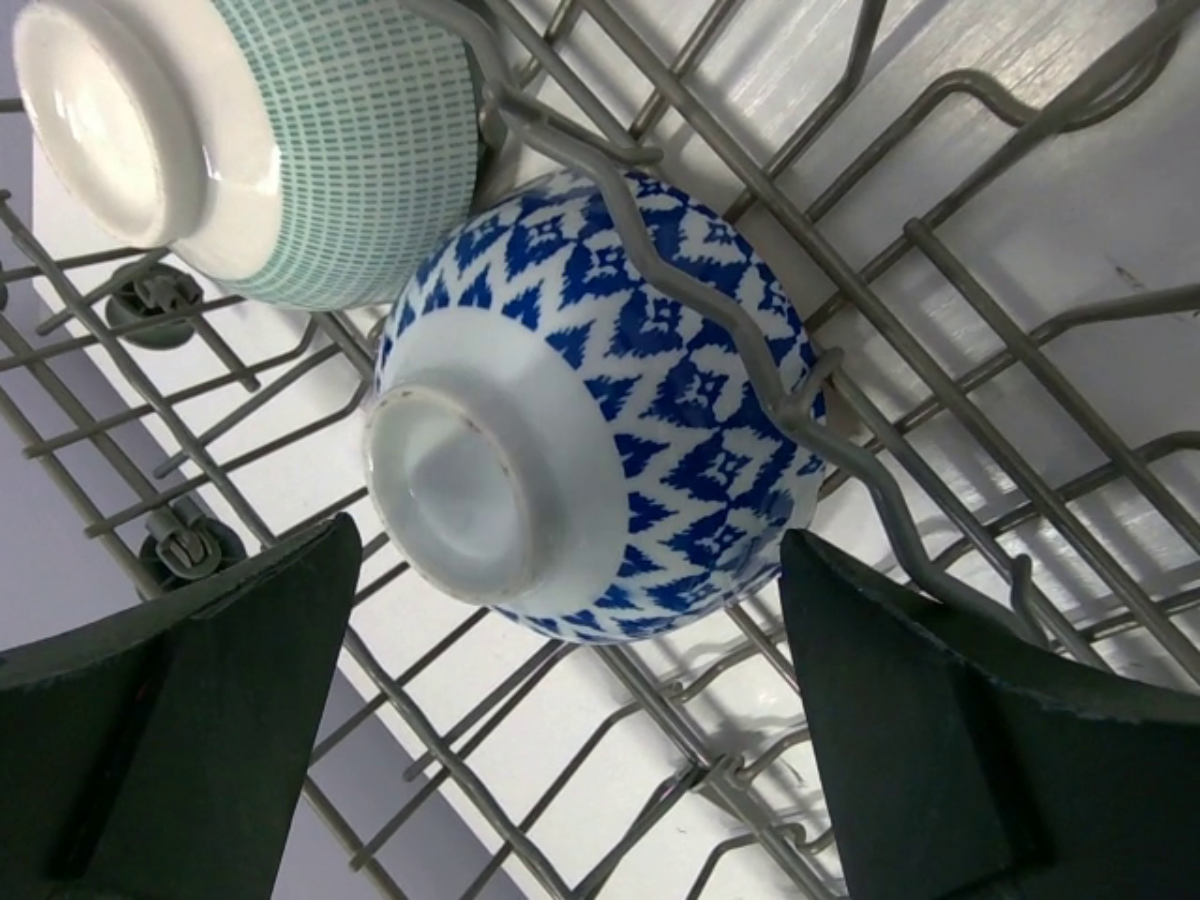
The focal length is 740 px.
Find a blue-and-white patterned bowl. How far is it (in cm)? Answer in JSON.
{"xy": [582, 469], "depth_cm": 13.5}
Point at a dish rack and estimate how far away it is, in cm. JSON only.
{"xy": [747, 782], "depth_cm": 23.5}
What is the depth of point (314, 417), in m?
0.289
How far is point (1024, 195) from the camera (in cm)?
13.0
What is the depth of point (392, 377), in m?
0.153
